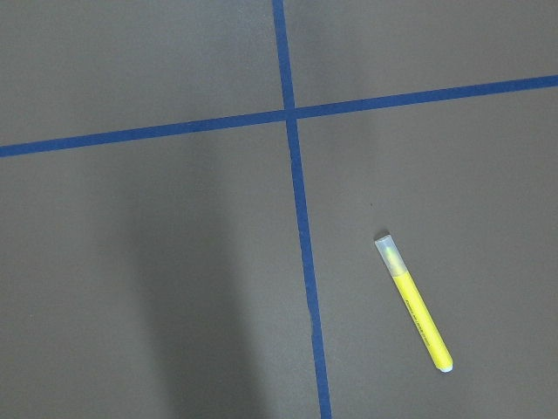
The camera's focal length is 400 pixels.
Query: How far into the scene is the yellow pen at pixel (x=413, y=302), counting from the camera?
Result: About 365 mm
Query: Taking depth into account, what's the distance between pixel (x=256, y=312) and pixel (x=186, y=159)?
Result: About 158 mm
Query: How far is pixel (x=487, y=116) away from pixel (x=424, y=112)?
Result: About 58 mm
